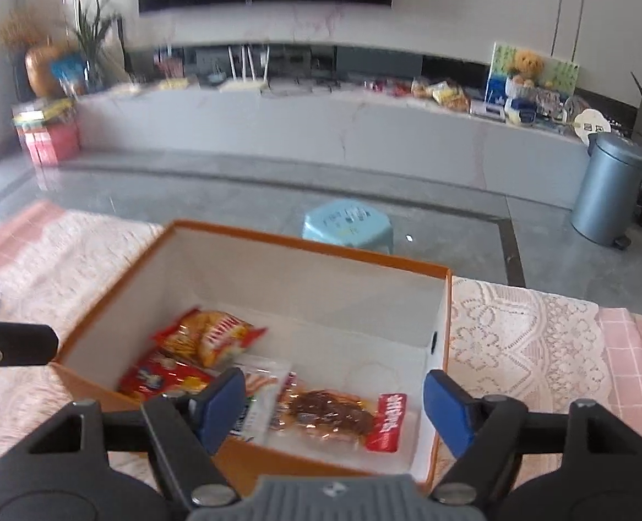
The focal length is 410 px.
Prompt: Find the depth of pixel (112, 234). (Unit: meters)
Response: 0.607 meters, roughly.

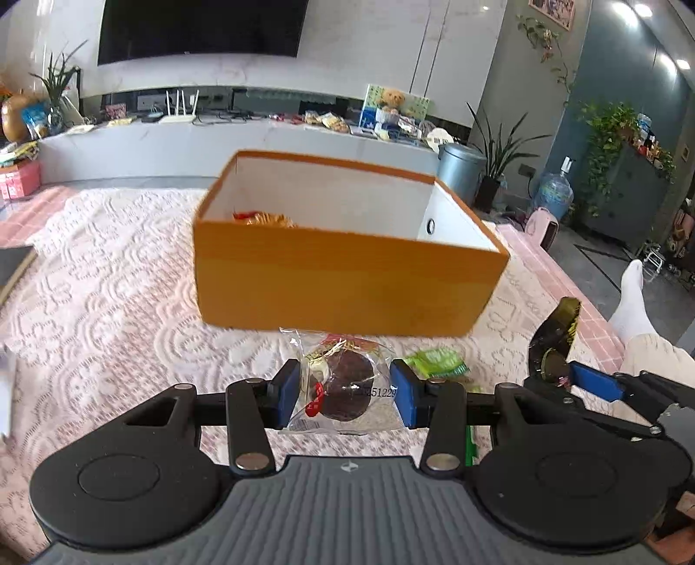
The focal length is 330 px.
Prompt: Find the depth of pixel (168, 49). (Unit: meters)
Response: 1.165 meters, roughly.

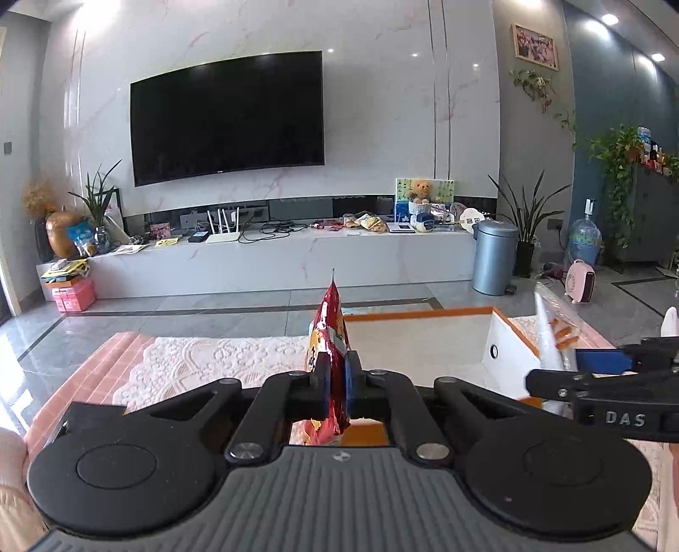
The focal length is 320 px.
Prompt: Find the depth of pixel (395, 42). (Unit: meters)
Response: 1.502 meters, roughly.

